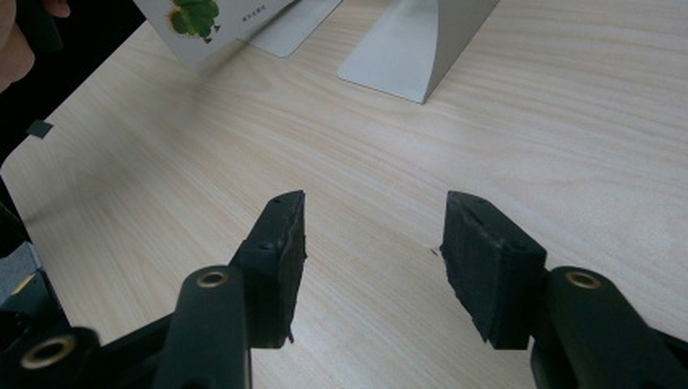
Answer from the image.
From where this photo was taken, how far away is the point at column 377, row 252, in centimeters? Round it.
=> 20 cm
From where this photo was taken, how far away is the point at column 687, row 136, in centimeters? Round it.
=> 17 cm
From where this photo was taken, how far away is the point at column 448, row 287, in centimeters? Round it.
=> 18 cm
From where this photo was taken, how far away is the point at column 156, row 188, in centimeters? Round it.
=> 30 cm
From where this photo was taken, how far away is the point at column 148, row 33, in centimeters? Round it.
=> 44 cm
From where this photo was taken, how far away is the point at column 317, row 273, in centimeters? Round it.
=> 21 cm
